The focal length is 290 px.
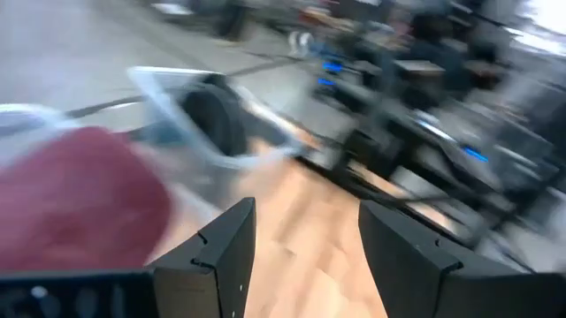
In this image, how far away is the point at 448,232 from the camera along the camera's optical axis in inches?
27.40

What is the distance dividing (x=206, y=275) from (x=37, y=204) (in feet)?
0.916

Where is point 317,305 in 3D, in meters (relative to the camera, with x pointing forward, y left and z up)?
(0.508, -0.056, -0.256)

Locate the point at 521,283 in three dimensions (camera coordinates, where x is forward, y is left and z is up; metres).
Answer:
(0.043, -0.036, -0.019)

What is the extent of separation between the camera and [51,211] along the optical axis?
246 millimetres

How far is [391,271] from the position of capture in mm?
82

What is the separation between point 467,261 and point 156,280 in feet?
0.207

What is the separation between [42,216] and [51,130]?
151mm

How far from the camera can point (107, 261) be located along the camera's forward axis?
0.867ft

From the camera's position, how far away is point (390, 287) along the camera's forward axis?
83 millimetres

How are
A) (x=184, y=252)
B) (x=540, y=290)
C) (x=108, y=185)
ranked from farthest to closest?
(x=108, y=185) → (x=184, y=252) → (x=540, y=290)

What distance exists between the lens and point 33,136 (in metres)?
0.337

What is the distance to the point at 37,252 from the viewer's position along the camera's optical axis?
0.733 feet

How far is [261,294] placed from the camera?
475mm

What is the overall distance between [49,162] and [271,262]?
0.383 metres

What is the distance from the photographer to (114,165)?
0.277 meters

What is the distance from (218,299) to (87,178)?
0.878 feet

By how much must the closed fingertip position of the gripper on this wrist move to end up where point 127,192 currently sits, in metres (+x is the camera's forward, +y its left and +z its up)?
(0.165, 0.162, -0.010)

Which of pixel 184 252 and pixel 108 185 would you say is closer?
pixel 184 252

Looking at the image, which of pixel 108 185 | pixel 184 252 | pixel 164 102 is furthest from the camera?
pixel 164 102

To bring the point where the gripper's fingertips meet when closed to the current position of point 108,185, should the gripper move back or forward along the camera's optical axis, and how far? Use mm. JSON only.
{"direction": "forward", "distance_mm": 160}

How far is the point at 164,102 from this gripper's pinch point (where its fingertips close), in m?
0.475

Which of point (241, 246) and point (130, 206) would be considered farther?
point (130, 206)

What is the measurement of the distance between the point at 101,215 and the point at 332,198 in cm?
61.5

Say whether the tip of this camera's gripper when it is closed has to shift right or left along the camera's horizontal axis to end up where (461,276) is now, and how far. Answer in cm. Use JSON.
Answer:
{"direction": "right", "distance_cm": 2.5}

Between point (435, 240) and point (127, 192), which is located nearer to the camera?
point (435, 240)

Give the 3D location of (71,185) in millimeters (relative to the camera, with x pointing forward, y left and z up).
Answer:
(261, 197, -22)
